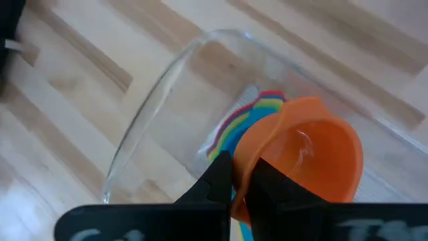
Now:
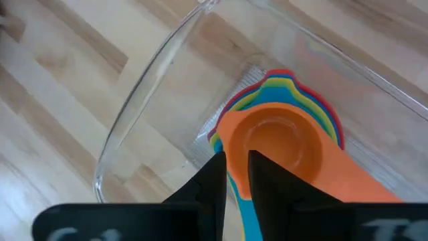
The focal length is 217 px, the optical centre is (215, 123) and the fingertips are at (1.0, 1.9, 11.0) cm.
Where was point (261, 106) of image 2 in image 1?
[253, 125]
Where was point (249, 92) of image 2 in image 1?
[243, 111]
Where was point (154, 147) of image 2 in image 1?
[158, 162]
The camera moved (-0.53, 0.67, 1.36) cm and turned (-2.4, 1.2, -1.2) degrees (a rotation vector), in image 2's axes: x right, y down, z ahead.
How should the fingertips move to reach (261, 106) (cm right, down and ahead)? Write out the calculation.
Match in image 1: (253, 125)
Lens distortion: small
With the camera's turn undone = (253, 125) rotated by (2.4, -1.2, 1.2) degrees = (248, 117)
Parallax in x = 248 − 261 = -13 px
Pixels from centre = 248 − 215 = 33 px
Depth = (focal length × move right − pixels from centre × move ahead) ÷ parallax = (217 × (-0.53) − 33 × 1.36) ÷ (-13) = (-115.01 − 44.88) ÷ (-13) = -159.89 ÷ (-13) = 12.3 cm
Right of the camera = (x − centre x) × depth ÷ focal length = (261 − 215) × 12.3 ÷ 217 = 2.6 cm
Down from the camera = (y − centre y) × depth ÷ focal length = (106 − 123) × 12.3 ÷ 217 = -1.0 cm
Offset = (right, down, depth) − fingertips = (2.6, -1.0, 12.3) − (1.0, 1.9, 11.0) = (1.6, -2.9, 1.3) cm
Between the fingers? no
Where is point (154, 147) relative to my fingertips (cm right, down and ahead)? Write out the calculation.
Match in image 1: (158, 162)
Lens distortion: small
With the camera's turn undone = (158, 162) rotated by (2.4, -1.2, 1.2) degrees = (153, 152)
Parallax in y = 152 − 147 = 5 px, too small to triangulate
Depth by eye ≈ 23.9 cm
Right of the camera = (x − centre x) × depth ÷ focal length = (154 − 215) × 23.9 ÷ 217 = -6.7 cm
Down from the camera = (y − centre y) × depth ÷ focal length = (147 − 123) × 23.9 ÷ 217 = 2.6 cm
Offset = (right, down, depth) − fingertips = (-6.7, 2.6, 23.9) − (1.0, 1.9, 11.0) = (-7.7, 0.7, 12.9) cm
Between the fingers? no
